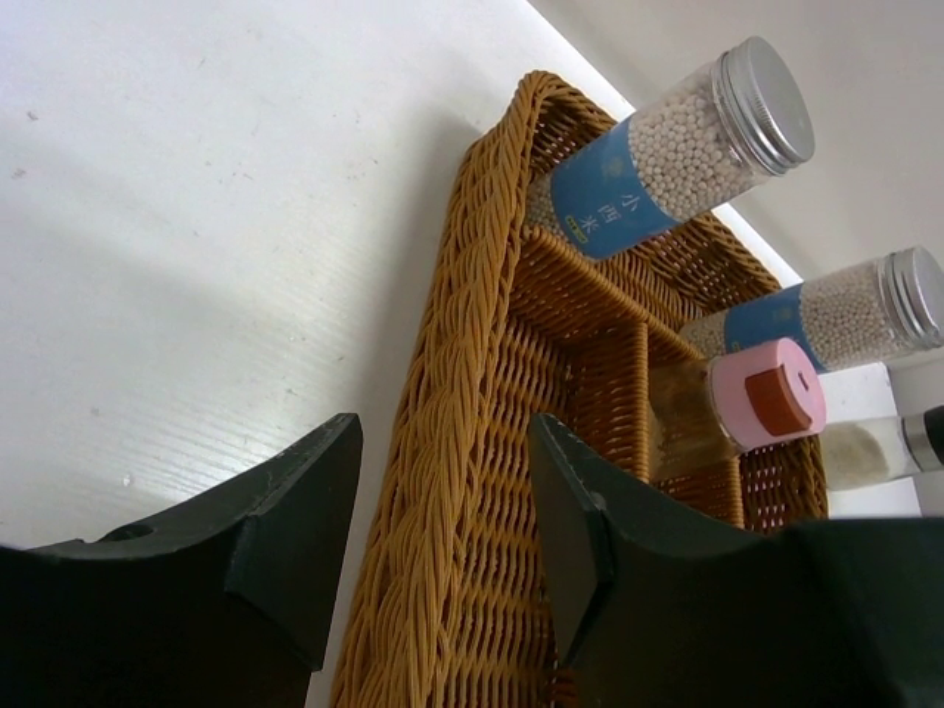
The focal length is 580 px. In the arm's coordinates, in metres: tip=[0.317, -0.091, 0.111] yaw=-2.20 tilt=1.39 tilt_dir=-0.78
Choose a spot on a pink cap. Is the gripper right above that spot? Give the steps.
Pink cap: at (764, 387)
Spot straight below the gripper: (284, 494)
Gap right in the picture ≈ 0.171 m
Gap up in the picture ≈ 0.053 m
Picture right, in the arm's axes = (cos(yaw), sin(yaw)) = (cos(-2.20), sin(-2.20)) = (-0.589, -0.808)
Picture up, in the arm's axes = (-sin(yaw), cos(yaw)) = (0.808, -0.589)
Move = gap right × picture right + gap up × picture up = 0.171 × (-0.589, -0.808) + 0.053 × (0.808, -0.589) = (-0.058, -0.169) m
Goal = tip + move = (0.317, -0.091) + (-0.058, -0.169) = (0.259, -0.260) m
Length of the move = √((-0.058)² + (-0.169)²) = 0.179 m
Lined up (within 0.02 m)? 0.179 ≥ 0.02, so no
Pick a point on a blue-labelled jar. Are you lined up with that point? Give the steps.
Blue-labelled jar: at (732, 126)
Spot straight below the gripper: (284, 494)
Gap right in the picture ≈ 0.107 m
Gap up in the picture ≈ 0.138 m
Picture right, in the arm's axes = (cos(yaw), sin(yaw)) = (cos(-2.20), sin(-2.20)) = (-0.589, -0.808)
Picture up, in the arm's axes = (-sin(yaw), cos(yaw)) = (0.808, -0.589)
Move = gap right × picture right + gap up × picture up = 0.107 × (-0.589, -0.808) + 0.138 × (0.808, -0.589) = (0.048, -0.168) m
Goal = tip + move = (0.317, -0.091) + (0.048, -0.168) = (0.365, -0.259) m
Length of the move = √(0.048² + (-0.168)²) = 0.175 m
Lined up (within 0.02 m)? 0.175 ≥ 0.02, so no
